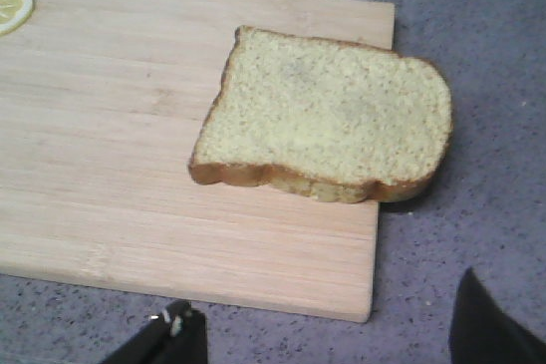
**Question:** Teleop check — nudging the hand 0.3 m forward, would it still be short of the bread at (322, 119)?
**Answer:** No

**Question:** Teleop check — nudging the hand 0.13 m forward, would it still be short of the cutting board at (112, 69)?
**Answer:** Yes

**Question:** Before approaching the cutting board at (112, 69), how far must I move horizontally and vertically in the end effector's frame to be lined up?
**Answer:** Left: 0.140 m, up: 0.035 m

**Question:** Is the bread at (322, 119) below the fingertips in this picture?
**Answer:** No

